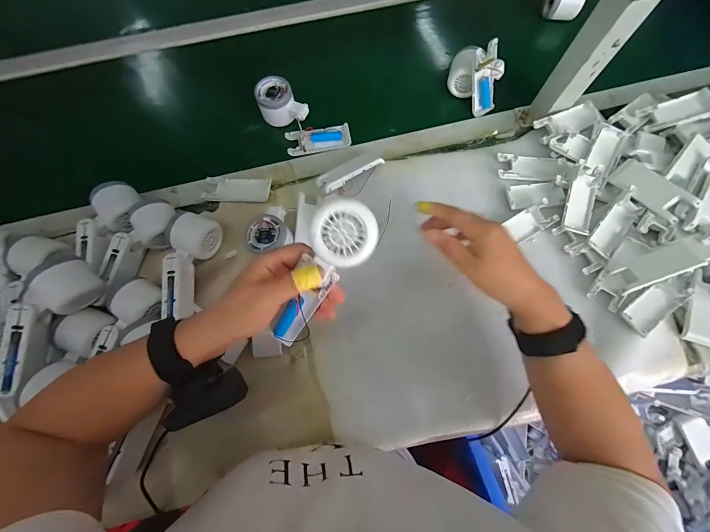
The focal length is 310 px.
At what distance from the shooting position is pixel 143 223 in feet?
1.395

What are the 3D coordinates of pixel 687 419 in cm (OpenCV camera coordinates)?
(53.6, 24.9, 49.2)

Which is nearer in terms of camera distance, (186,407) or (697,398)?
(186,407)

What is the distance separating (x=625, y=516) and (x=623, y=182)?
1.361 feet

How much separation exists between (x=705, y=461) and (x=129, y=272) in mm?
929

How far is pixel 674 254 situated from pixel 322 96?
561mm

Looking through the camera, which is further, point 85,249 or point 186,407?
point 85,249

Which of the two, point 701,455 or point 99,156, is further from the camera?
point 99,156

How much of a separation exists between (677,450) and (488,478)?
0.339 meters

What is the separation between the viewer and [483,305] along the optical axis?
0.408 m

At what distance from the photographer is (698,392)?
494 mm

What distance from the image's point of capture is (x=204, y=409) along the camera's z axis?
0.281 m

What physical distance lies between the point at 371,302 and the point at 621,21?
1.460ft

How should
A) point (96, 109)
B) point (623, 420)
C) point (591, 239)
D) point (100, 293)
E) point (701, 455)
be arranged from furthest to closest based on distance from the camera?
point (96, 109)
point (701, 455)
point (591, 239)
point (100, 293)
point (623, 420)

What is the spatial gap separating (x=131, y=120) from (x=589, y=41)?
32.82 inches

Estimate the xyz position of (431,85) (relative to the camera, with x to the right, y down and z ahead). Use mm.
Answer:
(143, -335, 569)

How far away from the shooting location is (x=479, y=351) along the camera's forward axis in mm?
404

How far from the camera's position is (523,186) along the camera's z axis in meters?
0.462

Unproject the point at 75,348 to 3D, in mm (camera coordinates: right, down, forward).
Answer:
(-326, 97, 358)

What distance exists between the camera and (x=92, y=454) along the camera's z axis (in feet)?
0.901

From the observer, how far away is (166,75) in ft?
2.277

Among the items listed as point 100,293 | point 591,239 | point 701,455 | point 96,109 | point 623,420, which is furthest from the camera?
point 96,109

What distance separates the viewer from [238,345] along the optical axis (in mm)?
410
